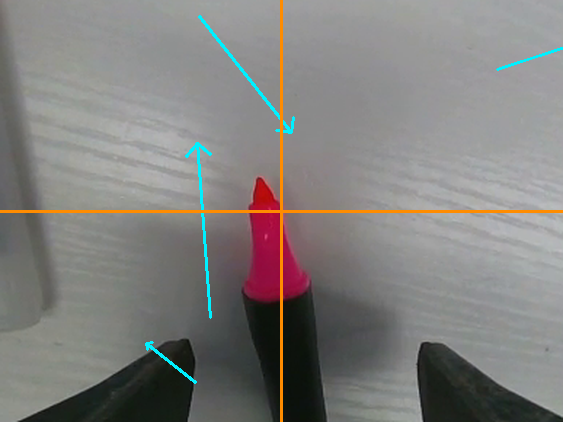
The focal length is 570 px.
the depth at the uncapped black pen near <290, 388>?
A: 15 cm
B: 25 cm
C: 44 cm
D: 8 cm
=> A
